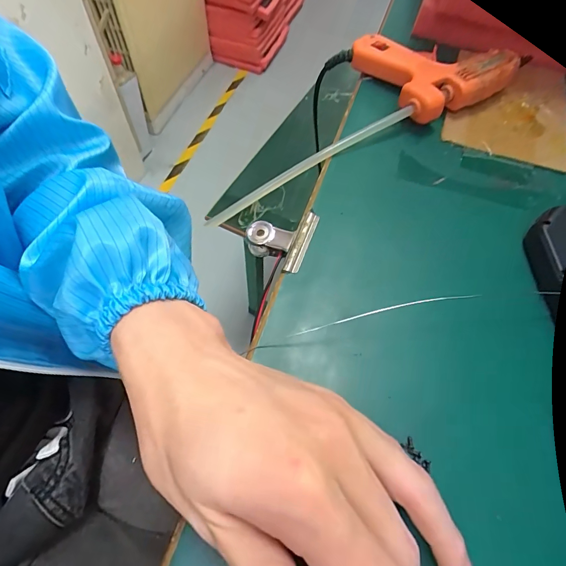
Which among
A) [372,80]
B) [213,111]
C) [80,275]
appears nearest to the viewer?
[80,275]

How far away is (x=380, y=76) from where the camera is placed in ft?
1.136

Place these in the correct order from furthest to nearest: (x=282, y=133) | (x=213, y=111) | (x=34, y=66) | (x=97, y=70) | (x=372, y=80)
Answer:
(x=213, y=111), (x=97, y=70), (x=282, y=133), (x=372, y=80), (x=34, y=66)

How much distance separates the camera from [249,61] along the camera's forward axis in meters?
1.633

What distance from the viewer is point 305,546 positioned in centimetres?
12.3

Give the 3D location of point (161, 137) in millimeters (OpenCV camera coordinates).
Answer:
(-458, -546, 1418)

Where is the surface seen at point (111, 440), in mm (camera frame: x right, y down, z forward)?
(-154, 142, 339)

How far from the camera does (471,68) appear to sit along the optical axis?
311 mm

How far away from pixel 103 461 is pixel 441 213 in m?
0.366

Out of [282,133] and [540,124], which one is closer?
[540,124]

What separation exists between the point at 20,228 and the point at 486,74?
0.371m

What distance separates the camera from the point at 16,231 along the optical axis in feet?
0.784

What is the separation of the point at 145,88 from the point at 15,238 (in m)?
1.229

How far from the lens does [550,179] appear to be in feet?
0.980

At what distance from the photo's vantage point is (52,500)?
11.22 inches

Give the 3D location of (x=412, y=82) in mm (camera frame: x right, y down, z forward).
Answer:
(109, -168, 316)

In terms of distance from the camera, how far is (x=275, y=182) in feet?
0.963

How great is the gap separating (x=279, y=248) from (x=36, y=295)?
156 millimetres

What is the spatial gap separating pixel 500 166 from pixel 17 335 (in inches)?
14.77

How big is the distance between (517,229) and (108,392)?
1.175 feet

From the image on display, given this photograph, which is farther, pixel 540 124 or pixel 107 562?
pixel 540 124

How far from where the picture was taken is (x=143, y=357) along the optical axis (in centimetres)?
17.2

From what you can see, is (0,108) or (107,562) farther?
(107,562)
